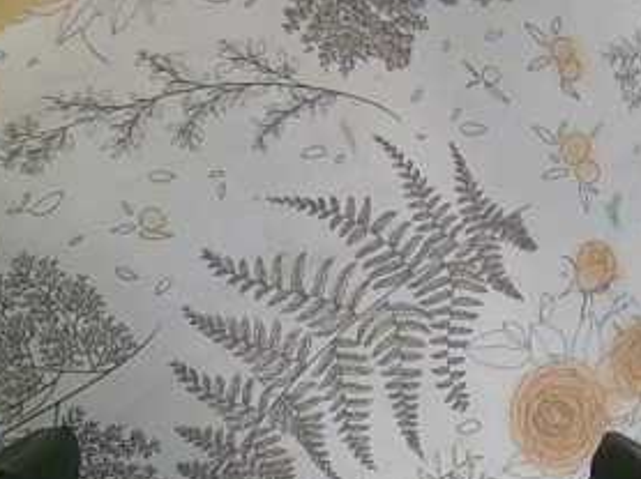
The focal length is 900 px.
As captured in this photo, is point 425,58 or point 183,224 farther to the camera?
point 425,58

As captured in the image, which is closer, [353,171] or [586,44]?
[353,171]

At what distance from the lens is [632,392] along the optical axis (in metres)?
0.329

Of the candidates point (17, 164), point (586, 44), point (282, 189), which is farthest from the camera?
point (586, 44)

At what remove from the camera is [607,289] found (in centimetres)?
33.2

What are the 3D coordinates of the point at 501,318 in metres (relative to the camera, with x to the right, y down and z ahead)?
(0.065, 0.029, 0.319)

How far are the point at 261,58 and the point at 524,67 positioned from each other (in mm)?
97

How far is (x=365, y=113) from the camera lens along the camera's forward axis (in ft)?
1.032

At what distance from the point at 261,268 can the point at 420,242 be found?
0.187ft

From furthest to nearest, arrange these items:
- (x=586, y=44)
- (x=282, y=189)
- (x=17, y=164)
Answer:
(x=586, y=44), (x=282, y=189), (x=17, y=164)

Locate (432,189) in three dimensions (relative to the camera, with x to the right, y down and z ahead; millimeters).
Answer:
(39, -17, 318)

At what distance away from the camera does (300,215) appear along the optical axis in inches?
11.96

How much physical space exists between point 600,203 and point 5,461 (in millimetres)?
262

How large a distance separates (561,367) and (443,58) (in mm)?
118

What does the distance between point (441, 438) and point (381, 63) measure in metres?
0.132

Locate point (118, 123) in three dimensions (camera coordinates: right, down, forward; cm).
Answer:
(-6.4, -3.6, 29.2)

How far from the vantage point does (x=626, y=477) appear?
0.412ft

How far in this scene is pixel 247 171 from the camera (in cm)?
30.1

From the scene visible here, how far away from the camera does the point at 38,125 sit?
285mm

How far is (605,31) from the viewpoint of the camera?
344mm

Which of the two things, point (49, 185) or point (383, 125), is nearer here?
point (49, 185)

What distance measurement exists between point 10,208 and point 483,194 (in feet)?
0.521

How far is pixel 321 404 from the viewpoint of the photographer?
11.72 inches
